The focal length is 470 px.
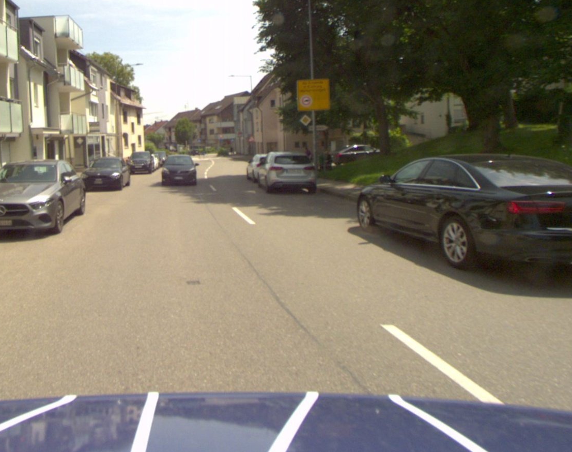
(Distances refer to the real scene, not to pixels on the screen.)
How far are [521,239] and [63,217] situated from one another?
24.1 ft

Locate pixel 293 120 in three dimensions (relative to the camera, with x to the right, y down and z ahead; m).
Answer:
(0.41, -10.99, 50.13)

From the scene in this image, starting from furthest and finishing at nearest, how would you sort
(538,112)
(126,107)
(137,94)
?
(137,94)
(126,107)
(538,112)

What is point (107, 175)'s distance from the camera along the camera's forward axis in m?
18.1

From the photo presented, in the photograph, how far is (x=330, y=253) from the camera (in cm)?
854

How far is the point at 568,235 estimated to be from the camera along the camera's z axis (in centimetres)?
596

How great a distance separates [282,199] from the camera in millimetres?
17515

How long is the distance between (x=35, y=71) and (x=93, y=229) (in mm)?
14103

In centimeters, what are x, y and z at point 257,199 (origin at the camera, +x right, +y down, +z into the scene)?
(-118, -97, 1744)

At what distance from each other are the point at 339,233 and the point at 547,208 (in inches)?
194

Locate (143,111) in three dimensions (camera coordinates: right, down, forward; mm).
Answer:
(-18204, -14387, 56700)

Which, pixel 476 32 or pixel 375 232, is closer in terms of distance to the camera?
pixel 375 232

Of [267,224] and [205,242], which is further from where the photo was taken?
[267,224]

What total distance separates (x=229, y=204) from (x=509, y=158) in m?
10.3

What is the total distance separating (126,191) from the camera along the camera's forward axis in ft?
62.8

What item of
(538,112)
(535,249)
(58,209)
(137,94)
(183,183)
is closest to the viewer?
(535,249)

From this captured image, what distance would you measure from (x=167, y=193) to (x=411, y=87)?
55.1 ft

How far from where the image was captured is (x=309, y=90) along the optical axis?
23497mm

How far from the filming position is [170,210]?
1369cm

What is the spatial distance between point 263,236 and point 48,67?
16.7 meters

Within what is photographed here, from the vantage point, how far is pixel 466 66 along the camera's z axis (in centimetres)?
1814

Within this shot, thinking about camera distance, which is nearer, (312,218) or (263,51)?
(312,218)

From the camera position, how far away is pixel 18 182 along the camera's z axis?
8.67 meters
